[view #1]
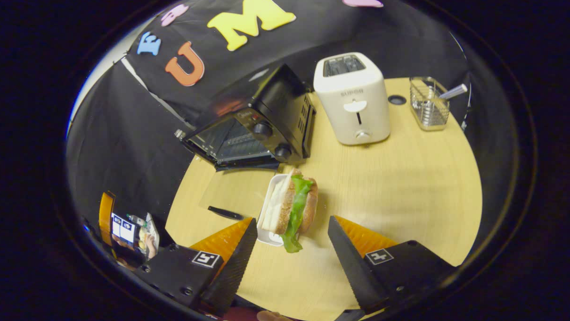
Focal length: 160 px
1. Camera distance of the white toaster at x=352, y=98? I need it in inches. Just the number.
8.6
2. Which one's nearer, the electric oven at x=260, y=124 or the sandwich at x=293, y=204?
sandwich
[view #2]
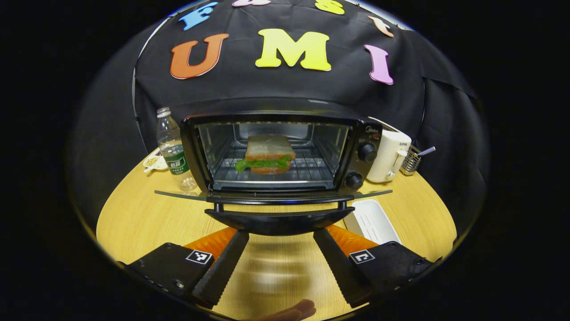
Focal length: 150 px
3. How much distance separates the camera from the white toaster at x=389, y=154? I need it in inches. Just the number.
10.2
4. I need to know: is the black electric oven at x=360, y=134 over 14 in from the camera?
no
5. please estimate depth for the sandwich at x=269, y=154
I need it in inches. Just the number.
10.4
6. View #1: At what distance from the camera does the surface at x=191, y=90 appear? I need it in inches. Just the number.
28.3
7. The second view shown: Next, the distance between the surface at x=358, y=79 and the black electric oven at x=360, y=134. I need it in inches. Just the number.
20.7
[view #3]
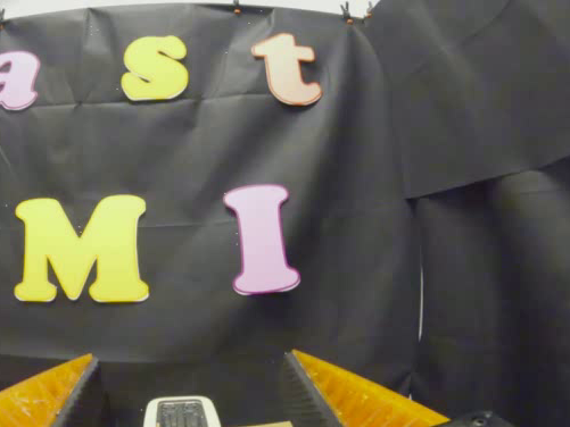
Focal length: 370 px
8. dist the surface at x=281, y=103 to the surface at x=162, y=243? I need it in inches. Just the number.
22.0
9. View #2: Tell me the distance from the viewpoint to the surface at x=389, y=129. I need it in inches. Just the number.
11.5
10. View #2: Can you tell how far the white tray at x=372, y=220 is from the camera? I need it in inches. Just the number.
8.7
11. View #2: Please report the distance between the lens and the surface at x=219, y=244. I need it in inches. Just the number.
3.5
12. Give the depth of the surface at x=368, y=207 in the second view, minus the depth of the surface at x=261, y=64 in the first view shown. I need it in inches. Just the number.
-12.1
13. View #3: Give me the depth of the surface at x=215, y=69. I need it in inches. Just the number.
39.5
